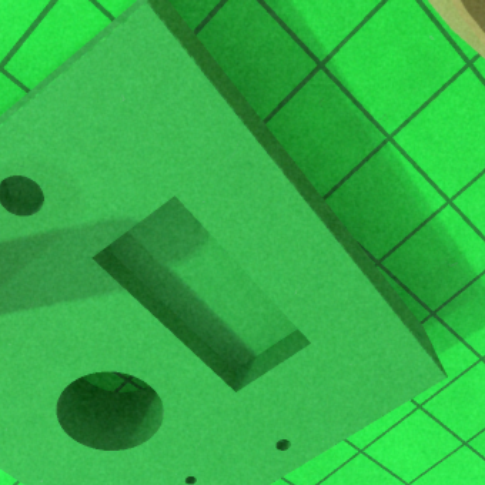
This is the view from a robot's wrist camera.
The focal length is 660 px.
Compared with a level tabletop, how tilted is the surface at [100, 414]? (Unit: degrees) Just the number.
90
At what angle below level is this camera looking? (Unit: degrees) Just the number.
62
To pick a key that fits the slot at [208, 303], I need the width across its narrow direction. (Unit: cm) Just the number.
4
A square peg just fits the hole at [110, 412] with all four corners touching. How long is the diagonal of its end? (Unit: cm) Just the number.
4
